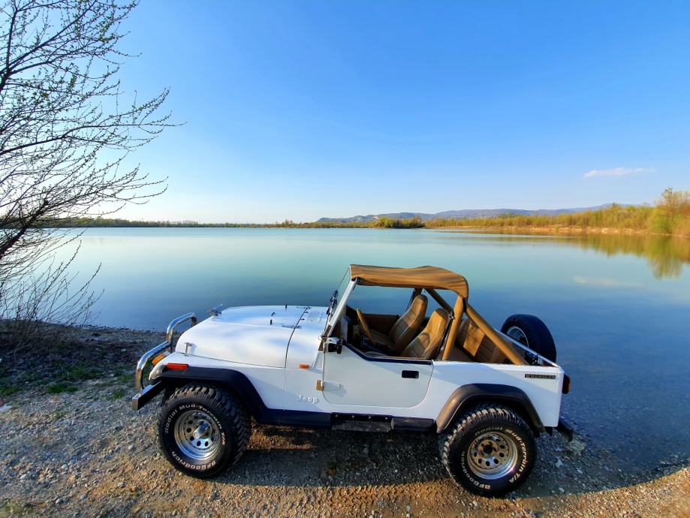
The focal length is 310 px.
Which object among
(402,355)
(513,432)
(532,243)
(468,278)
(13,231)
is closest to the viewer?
(513,432)

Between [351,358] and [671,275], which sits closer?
[351,358]

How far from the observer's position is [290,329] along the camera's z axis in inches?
114

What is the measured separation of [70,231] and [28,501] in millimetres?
4228

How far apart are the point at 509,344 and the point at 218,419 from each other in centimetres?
257

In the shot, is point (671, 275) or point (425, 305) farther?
point (671, 275)

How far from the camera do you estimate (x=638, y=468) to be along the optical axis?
2.96 metres

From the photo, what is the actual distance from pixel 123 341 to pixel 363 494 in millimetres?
5520

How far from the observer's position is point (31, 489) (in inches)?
91.2

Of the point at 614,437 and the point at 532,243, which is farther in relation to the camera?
the point at 532,243

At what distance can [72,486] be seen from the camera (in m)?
2.38

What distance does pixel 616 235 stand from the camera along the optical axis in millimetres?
46969

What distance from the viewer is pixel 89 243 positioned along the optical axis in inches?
1070

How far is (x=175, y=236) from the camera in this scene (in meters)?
39.9

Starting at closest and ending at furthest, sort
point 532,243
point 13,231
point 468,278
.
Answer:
1. point 13,231
2. point 468,278
3. point 532,243

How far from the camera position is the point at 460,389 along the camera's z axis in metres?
2.52

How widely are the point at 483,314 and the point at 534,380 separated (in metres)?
7.07

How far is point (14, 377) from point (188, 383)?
10.4 feet

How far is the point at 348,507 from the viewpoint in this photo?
2.33 metres

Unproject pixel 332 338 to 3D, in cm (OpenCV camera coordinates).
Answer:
(-10, 64, 246)

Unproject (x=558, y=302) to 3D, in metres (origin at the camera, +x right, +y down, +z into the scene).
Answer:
(7.36, 1.48, 10.62)

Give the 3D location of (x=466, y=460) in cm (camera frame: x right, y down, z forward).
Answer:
(99, 163, 250)

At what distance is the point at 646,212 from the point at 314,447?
65208 mm
